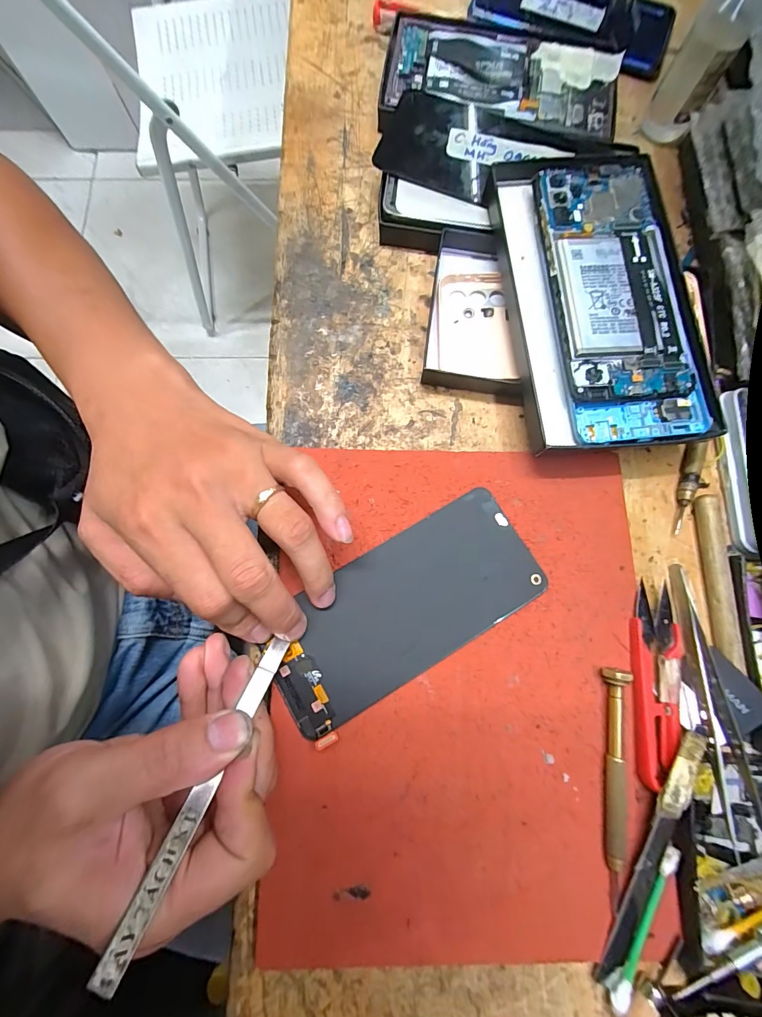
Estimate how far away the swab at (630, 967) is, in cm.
17.8
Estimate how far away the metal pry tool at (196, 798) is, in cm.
15.8
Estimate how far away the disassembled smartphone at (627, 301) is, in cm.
21.8
